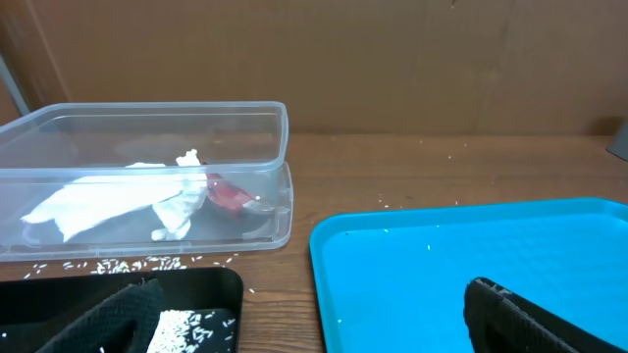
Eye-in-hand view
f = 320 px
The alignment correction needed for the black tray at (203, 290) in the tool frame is 95 mm left and 133 mm down.
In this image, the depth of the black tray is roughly 270 mm.
